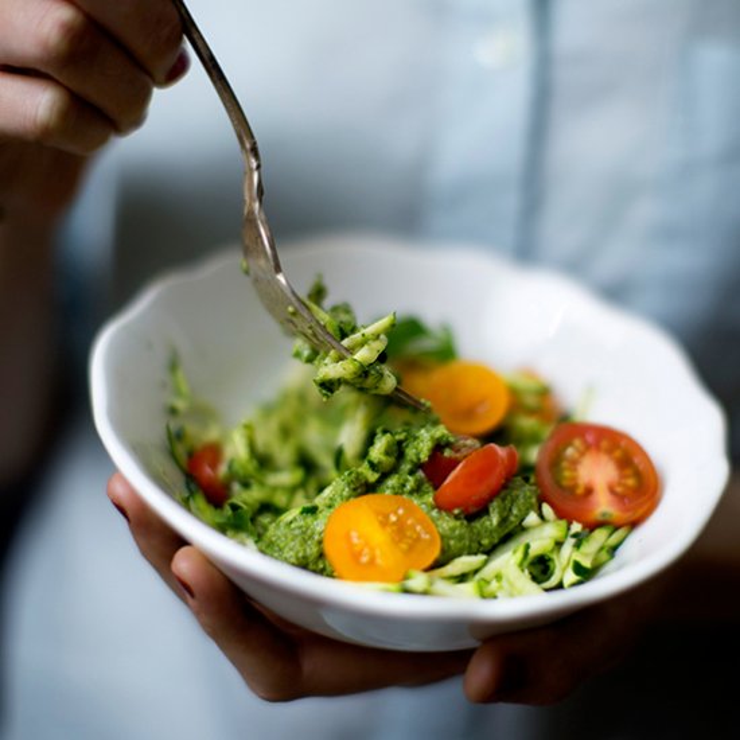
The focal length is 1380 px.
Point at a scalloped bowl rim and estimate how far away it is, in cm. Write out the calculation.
Position in the image: (333, 585)
Edges: (90, 392), (693, 537)
Size in pixels = √((693 - 90)² + (537 - 392)²) = 620 px
Actual size ≈ 15.3 cm
Distance from the camera = focal length × actual size / size in pixels = 1380 × 15.3 / 620 = 34.1 cm
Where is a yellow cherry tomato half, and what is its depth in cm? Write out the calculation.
Position in the image: (380, 538)
Edges: (324, 541), (439, 536)
Size in pixels = √((439 - 324)² + (541 - 536)²) = 115 px
Actual size ≈ 3.0 cm
Distance from the camera = focal length × actual size / size in pixels = 1380 × 3.0 / 115 = 36.0 cm
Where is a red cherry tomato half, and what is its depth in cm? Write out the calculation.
Position in the image: (596, 475)
Edges: (540, 451), (657, 501)
Size in pixels = √((657 - 540)² + (501 - 451)²) = 127 px
Actual size ≈ 3.7 cm
Distance from the camera = focal length × actual size / size in pixels = 1380 × 3.7 / 127 = 40.2 cm
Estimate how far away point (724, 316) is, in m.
0.523
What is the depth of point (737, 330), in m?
0.526
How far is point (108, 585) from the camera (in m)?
0.519
